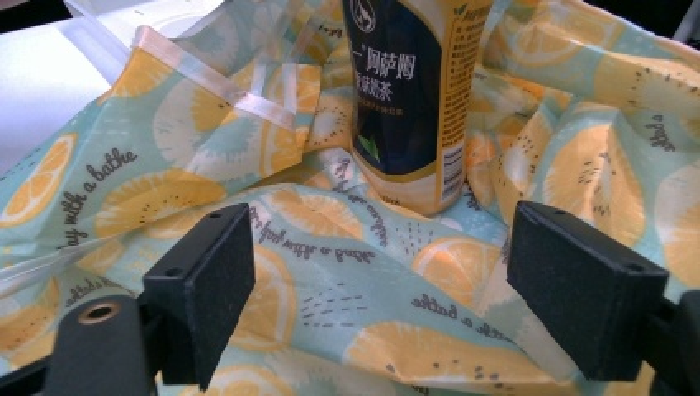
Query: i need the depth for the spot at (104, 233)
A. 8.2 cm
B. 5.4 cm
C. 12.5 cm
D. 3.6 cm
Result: C
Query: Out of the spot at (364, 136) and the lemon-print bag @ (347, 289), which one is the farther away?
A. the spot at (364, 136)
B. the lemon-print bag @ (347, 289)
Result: A
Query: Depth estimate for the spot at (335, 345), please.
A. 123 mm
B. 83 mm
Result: B
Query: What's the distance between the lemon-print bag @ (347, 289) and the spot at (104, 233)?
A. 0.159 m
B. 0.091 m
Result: B
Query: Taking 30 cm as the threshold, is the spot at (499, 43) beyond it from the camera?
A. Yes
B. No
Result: B
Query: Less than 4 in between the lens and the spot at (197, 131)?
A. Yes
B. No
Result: B
